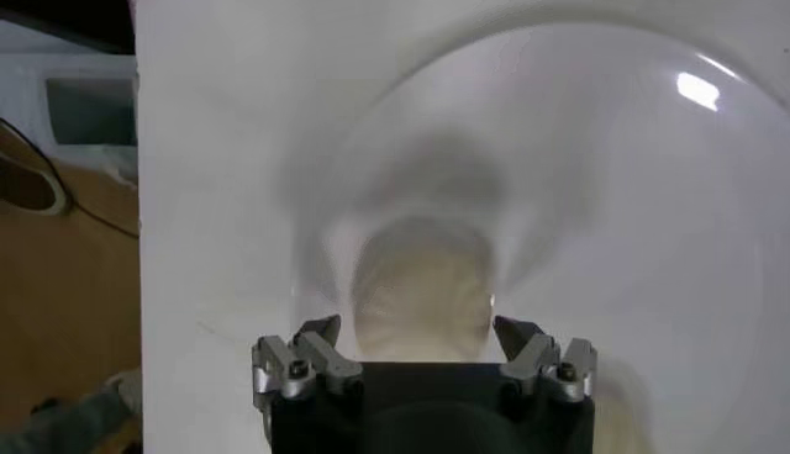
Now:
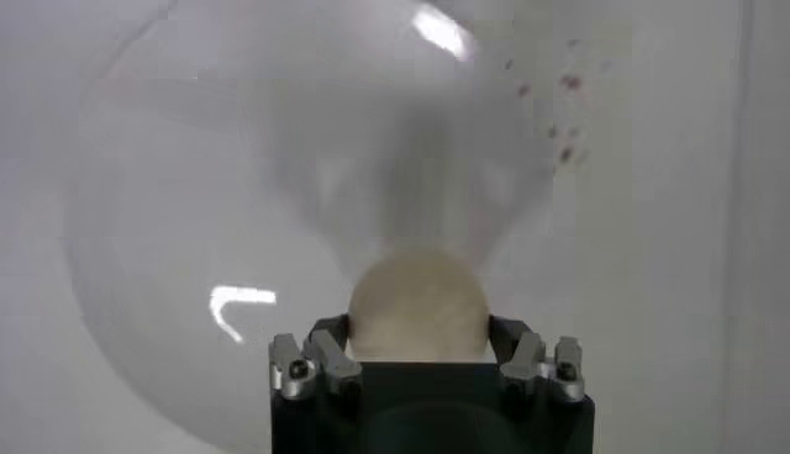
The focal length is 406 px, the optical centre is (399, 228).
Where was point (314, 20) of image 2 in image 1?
[575, 37]
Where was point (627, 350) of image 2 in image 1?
out of view
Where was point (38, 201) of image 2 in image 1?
[269, 257]
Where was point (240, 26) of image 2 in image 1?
[487, 51]
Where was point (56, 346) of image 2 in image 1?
hidden
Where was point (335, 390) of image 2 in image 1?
on the gripper
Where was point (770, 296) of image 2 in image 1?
out of view
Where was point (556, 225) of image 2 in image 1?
out of view
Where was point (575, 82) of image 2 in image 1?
out of view
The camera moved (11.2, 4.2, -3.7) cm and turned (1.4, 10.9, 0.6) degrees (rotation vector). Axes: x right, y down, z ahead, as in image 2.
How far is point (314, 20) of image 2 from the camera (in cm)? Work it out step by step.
Same point in image 1: (575, 37)
Lens distortion: small
Corrected for the turn = (575, 37) rotated by (-1.4, -10.9, -0.6) degrees = (486, 59)
Shift in x = 486 - 314 = 172 px
Pixels from centre = 486 - 399 = 87 px
Depth = (focal length * move right - pixels from centre * move ahead) / shift = (406 * 11.2 - 87 * (-3.7)) / 172 = (4547.2 - (-321.9)) / 172 = 4869.1 / 172 = 28.3 cm
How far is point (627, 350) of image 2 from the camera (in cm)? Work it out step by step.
Same point in image 1: out of view, so can't triangulate
Estimated depth ~ 34.3 cm
